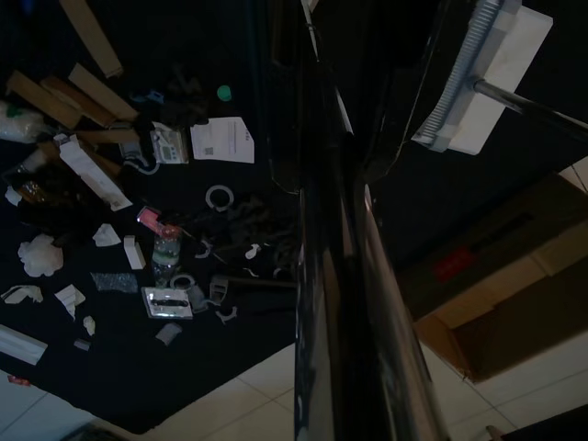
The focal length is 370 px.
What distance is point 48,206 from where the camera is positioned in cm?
76.0

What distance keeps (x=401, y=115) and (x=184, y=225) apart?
2.707 ft

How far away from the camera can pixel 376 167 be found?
85 millimetres

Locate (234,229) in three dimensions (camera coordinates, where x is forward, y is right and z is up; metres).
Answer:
(0.815, -0.128, -0.019)

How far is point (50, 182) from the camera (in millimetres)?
750

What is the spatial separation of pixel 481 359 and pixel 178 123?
90.7 centimetres

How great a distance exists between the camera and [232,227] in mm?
814

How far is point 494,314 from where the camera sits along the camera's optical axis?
97.9cm

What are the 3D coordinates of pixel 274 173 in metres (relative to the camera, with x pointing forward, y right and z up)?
(0.090, -0.005, 0.011)

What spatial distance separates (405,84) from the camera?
0.254 ft

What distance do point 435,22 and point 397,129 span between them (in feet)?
0.09

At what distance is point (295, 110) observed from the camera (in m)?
0.07

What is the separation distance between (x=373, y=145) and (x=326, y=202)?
0.77 inches

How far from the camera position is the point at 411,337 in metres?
0.06
